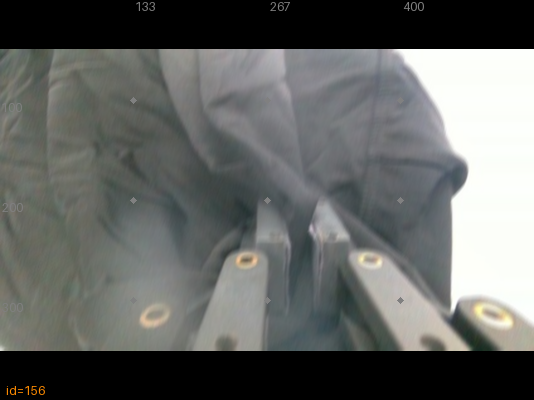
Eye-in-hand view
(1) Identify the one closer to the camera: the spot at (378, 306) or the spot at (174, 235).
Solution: The spot at (378, 306).
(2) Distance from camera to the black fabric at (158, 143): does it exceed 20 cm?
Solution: No.
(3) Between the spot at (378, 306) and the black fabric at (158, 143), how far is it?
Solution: Approx. 12.3 cm.
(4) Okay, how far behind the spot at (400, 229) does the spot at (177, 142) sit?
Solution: Approx. 2.7 cm.
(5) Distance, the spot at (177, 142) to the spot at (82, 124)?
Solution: Approx. 5.2 cm.
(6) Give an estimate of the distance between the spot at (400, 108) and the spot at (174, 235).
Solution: Approx. 11.9 cm.
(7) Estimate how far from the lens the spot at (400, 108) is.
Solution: Approx. 12.8 cm.
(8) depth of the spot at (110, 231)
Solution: Approx. 11.4 cm.
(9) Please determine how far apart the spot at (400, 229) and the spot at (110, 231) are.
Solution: Approx. 11.8 cm.
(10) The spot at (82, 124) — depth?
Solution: Approx. 14.0 cm.
